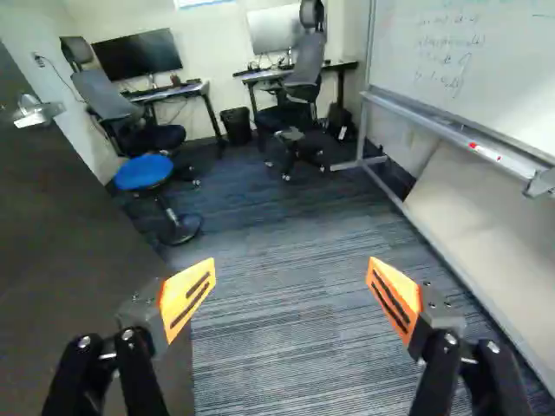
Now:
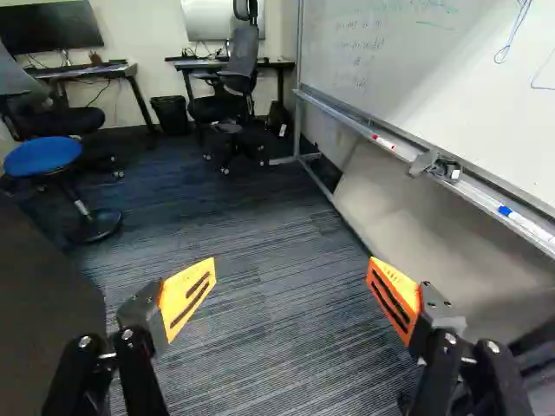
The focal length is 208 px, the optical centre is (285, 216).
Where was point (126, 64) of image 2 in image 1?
[200, 83]
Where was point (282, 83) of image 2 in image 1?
[342, 84]
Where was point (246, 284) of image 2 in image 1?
[313, 296]
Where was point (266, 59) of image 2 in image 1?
[328, 62]
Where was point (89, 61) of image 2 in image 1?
[171, 83]
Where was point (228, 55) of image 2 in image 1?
[290, 63]
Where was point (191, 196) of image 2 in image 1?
[256, 203]
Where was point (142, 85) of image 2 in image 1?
[213, 100]
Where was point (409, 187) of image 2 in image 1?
[510, 202]
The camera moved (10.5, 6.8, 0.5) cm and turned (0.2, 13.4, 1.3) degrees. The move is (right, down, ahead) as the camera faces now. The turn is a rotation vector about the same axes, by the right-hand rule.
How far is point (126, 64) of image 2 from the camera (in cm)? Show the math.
In image 1: (200, 83)
Lens distortion: small
Without the rotation = (200, 83) rotated by (-0.2, -13.4, -1.3) degrees = (133, 68)
Parallax in x = 133 − 126 = 7 px, too small to triangulate
Depth by eye ≈ 209.8 cm
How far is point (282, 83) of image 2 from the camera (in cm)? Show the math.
In image 1: (342, 84)
Lens distortion: small
Without the rotation = (342, 84) rotated by (-0.2, -13.4, -1.3) degrees = (289, 89)
Parallax in x = 289 − 282 = 7 px, too small to triangulate
Depth by eye ≈ 273.0 cm
